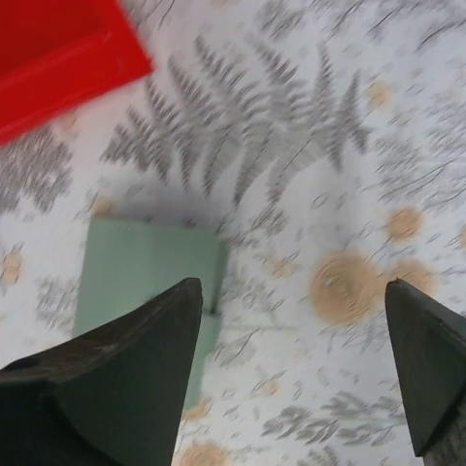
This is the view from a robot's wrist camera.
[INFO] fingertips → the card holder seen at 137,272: 13.2cm
